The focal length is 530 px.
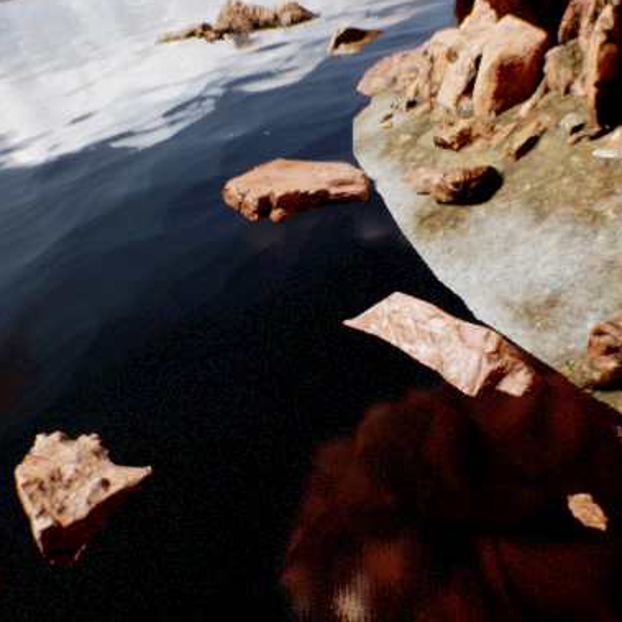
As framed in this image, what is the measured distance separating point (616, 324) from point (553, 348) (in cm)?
126

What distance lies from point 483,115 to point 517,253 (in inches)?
246

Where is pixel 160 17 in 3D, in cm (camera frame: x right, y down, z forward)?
(-2024, -3951, 6822)

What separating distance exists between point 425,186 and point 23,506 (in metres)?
12.4

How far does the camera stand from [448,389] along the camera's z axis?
9921mm

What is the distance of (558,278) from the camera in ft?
34.8

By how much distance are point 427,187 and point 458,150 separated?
160 cm

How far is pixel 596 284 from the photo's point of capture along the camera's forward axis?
10.0m

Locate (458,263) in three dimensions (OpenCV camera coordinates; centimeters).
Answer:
(353, -117, 1249)

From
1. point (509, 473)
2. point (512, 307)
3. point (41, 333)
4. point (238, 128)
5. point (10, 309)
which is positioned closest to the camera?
point (509, 473)

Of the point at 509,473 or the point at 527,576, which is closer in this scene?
the point at 527,576

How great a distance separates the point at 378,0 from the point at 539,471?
1846 inches

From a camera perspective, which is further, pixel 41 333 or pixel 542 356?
pixel 41 333

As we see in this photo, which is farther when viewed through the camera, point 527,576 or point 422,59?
point 422,59

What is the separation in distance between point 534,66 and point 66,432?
15.1 meters

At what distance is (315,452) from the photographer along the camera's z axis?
9.45 m

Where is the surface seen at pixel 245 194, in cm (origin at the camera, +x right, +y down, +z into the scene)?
(-218, -391, 1727)

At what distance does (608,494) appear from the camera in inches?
309

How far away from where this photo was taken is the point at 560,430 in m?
8.81

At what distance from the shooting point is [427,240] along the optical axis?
1364cm

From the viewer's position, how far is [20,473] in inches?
379

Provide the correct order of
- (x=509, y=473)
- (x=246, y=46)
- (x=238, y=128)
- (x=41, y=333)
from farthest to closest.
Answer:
1. (x=246, y=46)
2. (x=238, y=128)
3. (x=41, y=333)
4. (x=509, y=473)

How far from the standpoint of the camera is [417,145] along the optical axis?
17.1 m
